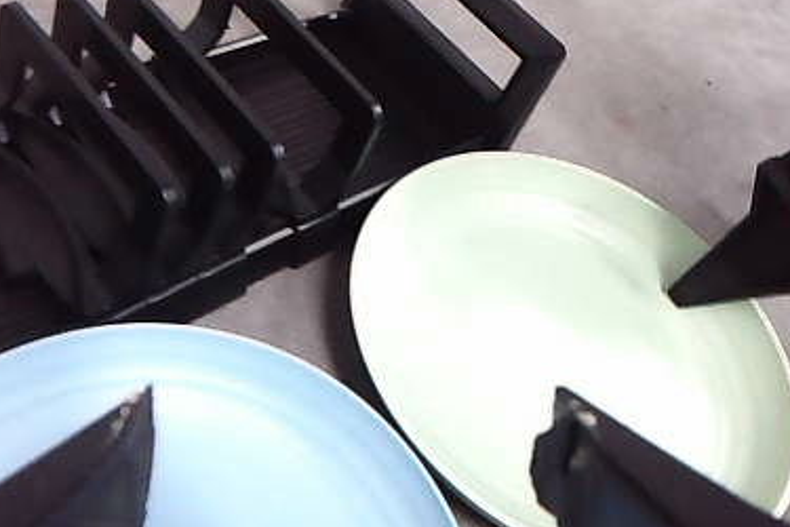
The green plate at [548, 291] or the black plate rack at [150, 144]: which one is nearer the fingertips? black plate rack
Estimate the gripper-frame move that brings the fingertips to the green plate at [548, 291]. 0.091 m to the right; 0.111 m down; 0.291 m forward
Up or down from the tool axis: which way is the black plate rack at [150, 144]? down
